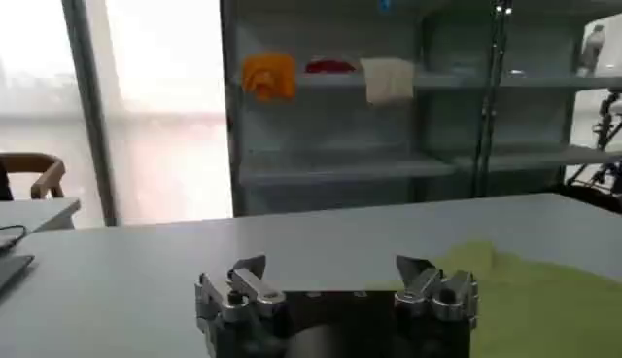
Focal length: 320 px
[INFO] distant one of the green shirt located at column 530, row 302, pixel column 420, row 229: pixel column 420, row 229
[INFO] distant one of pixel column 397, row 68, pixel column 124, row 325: pixel column 397, row 68
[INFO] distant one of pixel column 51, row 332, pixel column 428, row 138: pixel column 428, row 138
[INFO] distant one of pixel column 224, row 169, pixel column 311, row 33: pixel column 224, row 169
